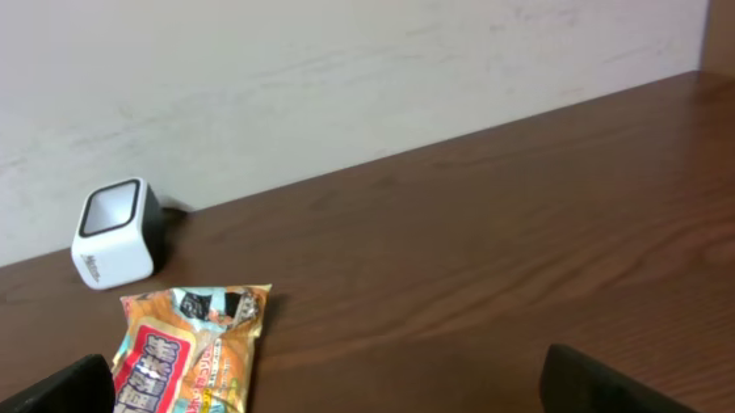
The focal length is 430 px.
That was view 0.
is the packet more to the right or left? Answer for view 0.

left

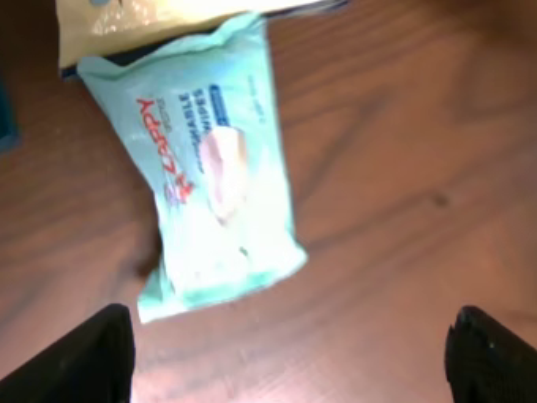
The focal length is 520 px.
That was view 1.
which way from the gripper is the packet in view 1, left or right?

left

